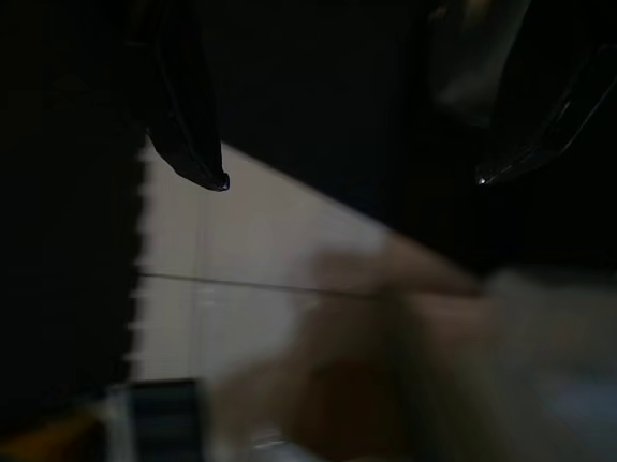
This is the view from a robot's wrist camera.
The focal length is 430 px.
<question>Distance of the point at [259, 396] relative to the point at [137, 422], in inches? Format: JSON</question>
<answer>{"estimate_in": 8.6}</answer>
<question>How far does the point at [137, 422] lie from the point of view of this shot, in inches? Format: JSON</question>
<answer>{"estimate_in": 28.8}</answer>
<question>what depth is the point at [119, 359] at
Report lengths in inches. Format: JSON</question>
<answer>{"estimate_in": 27.8}</answer>
<question>How far apart, point to point, are the point at [156, 203] and the point at [219, 408], in inches? Format: JSON</question>
<answer>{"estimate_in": 14.6}</answer>
